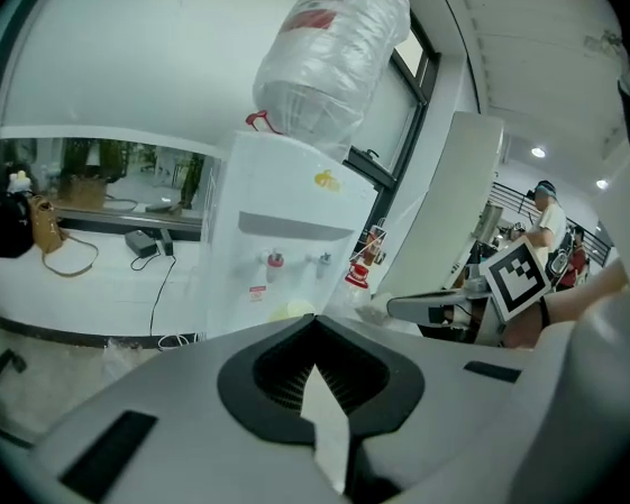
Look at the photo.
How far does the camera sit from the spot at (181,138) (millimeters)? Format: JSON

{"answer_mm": 495}

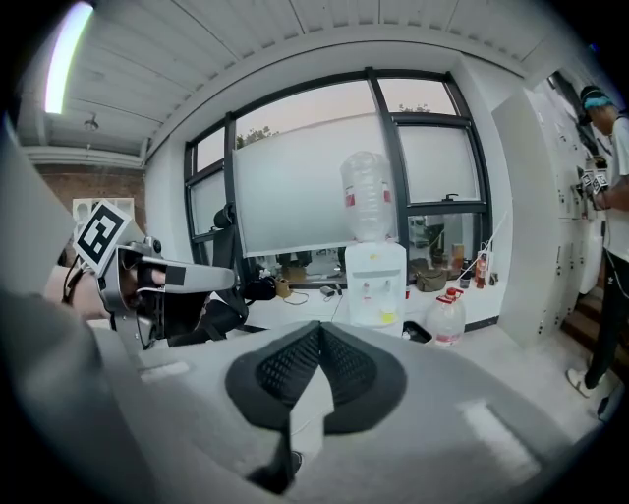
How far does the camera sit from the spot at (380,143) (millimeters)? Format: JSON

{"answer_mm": 1108}

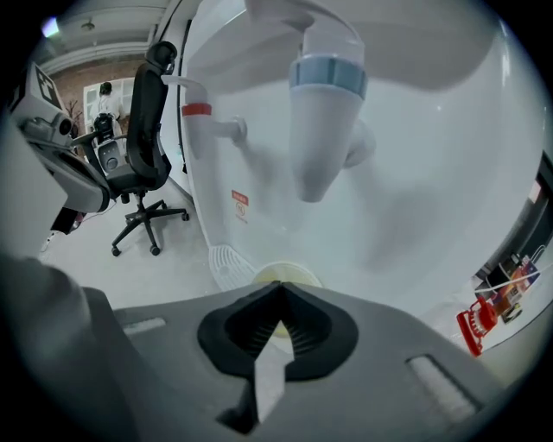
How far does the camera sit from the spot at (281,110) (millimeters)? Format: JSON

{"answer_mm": 85}

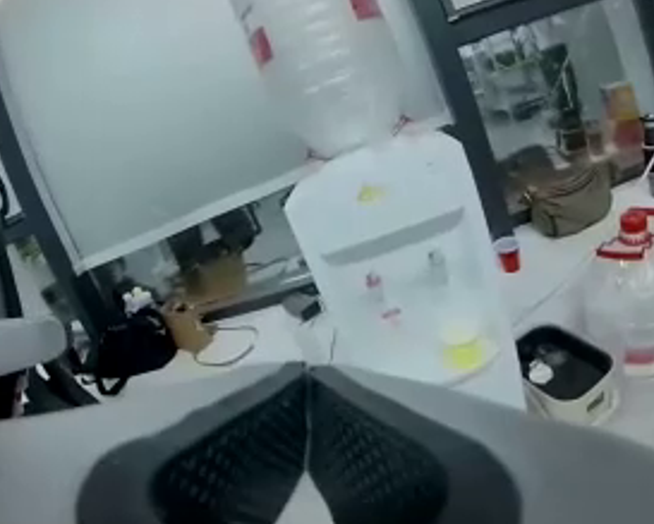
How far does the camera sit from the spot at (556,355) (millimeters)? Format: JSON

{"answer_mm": 905}

